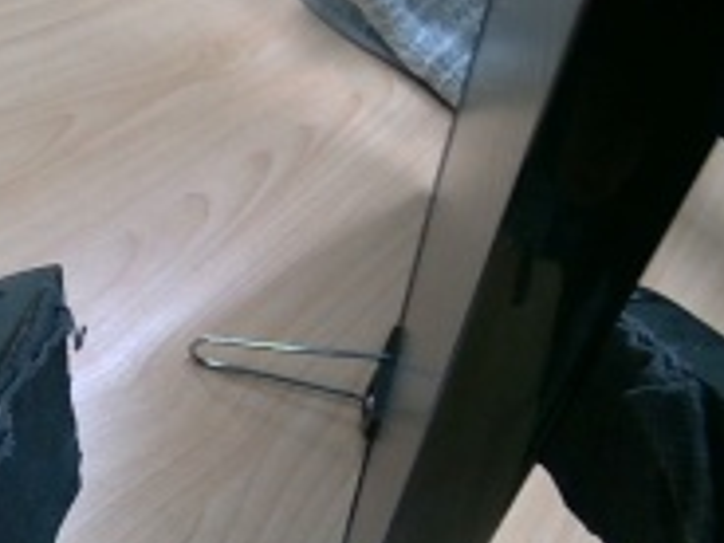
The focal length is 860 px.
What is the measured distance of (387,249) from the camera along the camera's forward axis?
393mm

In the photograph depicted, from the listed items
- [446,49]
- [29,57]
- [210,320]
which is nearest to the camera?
[210,320]

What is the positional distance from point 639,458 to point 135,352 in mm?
231

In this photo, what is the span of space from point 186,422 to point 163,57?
0.196 metres

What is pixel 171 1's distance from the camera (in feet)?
1.421

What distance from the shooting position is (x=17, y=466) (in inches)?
3.11

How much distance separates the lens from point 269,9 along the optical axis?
469mm

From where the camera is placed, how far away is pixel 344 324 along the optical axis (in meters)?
0.351

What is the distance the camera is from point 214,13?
17.50 inches

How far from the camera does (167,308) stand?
31.2 centimetres

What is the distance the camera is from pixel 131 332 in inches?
11.73

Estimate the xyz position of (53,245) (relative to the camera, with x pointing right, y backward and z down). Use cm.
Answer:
(-11.5, -30.4, -1.0)

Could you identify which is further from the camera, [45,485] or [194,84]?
[194,84]

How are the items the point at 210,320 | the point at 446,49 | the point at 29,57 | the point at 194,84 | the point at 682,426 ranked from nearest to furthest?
the point at 682,426, the point at 210,320, the point at 29,57, the point at 194,84, the point at 446,49

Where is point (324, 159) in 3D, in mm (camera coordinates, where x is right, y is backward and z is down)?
(-19, -411, -53)

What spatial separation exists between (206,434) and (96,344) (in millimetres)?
50

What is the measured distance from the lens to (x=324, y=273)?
364 mm

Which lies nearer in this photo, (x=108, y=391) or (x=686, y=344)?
(x=686, y=344)

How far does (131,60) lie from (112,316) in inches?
5.82

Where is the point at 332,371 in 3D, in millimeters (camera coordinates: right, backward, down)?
(-12, -333, 39)

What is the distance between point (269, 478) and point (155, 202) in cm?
12.4

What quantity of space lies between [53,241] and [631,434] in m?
0.259

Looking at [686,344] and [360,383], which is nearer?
[686,344]
